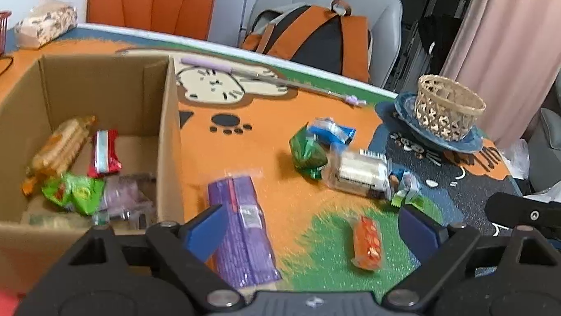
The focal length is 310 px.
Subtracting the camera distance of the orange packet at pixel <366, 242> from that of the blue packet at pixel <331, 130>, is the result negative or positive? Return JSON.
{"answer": "positive"}

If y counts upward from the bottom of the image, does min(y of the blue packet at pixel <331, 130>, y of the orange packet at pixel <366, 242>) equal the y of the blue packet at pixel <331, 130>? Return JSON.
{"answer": "no"}

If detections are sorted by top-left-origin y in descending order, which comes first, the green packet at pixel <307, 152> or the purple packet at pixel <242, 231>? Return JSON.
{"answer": "the purple packet"}

